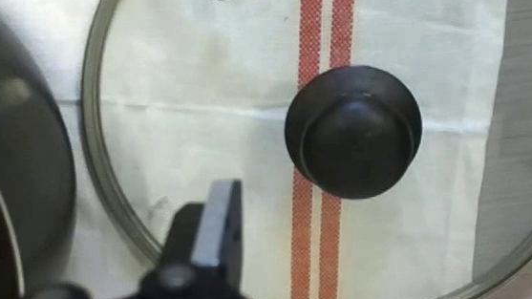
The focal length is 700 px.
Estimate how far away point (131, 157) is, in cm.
34.5
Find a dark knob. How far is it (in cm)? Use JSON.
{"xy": [355, 114], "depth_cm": 27.0}
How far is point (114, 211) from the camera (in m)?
0.348
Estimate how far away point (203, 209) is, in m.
0.143
